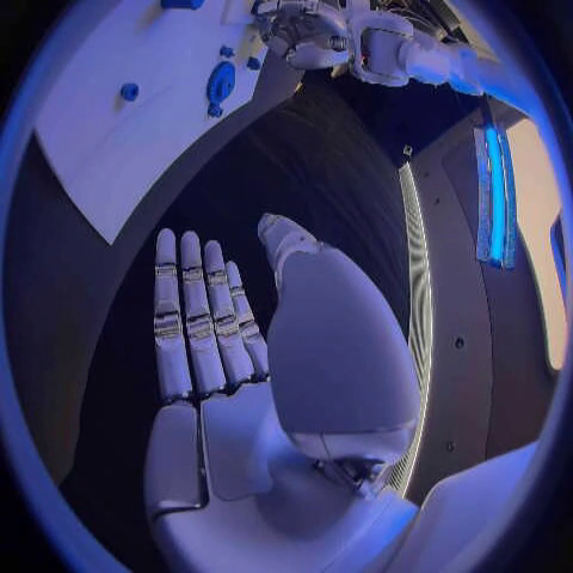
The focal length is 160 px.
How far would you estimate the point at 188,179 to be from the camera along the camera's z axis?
29.0 centimetres

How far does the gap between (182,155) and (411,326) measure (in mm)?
1770

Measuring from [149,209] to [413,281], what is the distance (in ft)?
6.332

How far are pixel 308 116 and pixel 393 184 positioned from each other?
1.391 metres

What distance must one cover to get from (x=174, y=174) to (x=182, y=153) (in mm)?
39

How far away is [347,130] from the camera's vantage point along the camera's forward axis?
1291mm

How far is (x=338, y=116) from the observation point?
1277 mm

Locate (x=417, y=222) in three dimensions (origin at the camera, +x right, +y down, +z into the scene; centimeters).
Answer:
(165.2, -62.2, 149.3)

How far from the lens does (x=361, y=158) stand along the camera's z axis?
1.272 metres

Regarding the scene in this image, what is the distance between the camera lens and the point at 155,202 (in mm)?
221

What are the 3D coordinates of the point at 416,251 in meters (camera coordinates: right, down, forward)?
(1.488, -0.311, 1.403)

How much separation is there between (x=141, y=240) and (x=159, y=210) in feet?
0.188

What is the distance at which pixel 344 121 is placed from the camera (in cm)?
131.7

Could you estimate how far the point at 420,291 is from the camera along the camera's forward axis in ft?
4.118

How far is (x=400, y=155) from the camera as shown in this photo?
1879 mm

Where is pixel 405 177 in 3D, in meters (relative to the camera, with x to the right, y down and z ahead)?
(1.902, -1.344, 1.827)

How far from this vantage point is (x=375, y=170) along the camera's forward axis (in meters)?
1.396
